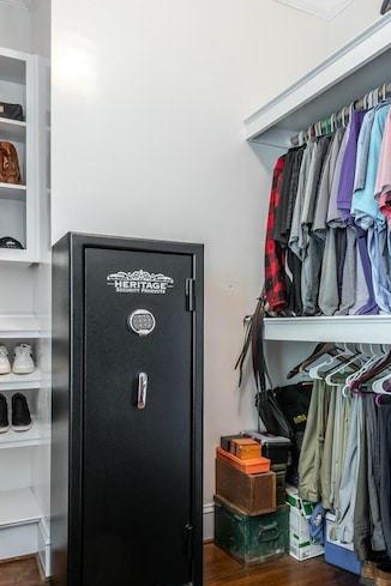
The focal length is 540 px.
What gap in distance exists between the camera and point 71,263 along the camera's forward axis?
6.89 feet

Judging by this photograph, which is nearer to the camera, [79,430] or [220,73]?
[79,430]

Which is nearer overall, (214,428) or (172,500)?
(172,500)

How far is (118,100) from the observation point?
111 inches

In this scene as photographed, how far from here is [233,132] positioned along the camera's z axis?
308 centimetres

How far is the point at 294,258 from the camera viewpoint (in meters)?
2.78

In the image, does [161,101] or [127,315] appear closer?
[127,315]

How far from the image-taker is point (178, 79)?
9.71 ft

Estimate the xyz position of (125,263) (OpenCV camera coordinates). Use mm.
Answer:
(-265, -110, 2192)

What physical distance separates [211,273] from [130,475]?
3.94ft

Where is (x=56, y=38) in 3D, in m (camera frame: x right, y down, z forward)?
(-0.63, -1.17, 2.73)

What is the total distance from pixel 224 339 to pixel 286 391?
17.1 inches

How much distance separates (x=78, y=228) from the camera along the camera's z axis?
270cm

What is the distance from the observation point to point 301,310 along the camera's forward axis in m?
2.70

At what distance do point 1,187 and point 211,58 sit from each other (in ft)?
4.27

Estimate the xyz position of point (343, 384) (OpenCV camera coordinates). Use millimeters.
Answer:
(673, 416, 2372)

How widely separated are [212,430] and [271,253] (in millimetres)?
999

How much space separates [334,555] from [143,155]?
7.08 ft

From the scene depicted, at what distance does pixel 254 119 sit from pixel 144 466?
190cm

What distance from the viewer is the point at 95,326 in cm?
213

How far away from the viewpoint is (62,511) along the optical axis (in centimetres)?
214
